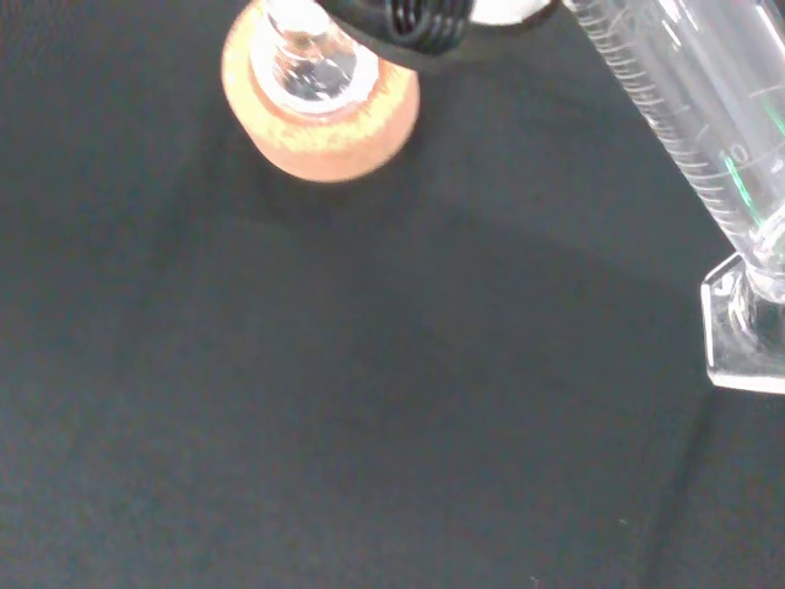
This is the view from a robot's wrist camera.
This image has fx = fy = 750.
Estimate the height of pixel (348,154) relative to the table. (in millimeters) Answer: 19 mm
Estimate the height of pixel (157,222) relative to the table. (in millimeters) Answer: 0 mm
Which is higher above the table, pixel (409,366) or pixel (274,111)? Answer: pixel (274,111)
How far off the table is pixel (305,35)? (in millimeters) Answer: 56 mm
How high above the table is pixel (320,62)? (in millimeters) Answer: 44 mm
